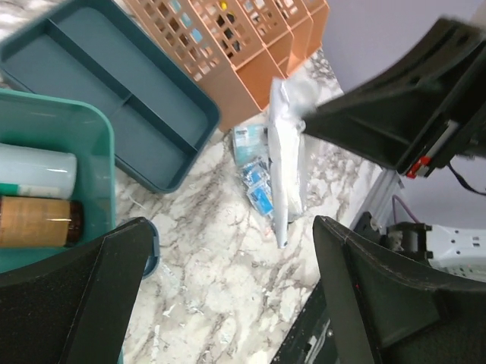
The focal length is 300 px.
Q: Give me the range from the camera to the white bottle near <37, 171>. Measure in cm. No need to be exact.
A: Roughly 25 cm.
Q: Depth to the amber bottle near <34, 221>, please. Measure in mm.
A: Roughly 244 mm.
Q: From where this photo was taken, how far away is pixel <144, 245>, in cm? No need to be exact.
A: Roughly 14 cm.
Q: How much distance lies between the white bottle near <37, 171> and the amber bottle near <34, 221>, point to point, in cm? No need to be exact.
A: Roughly 4 cm.
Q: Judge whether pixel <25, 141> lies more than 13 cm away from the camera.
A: Yes.
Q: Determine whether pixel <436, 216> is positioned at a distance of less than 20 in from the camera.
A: No.
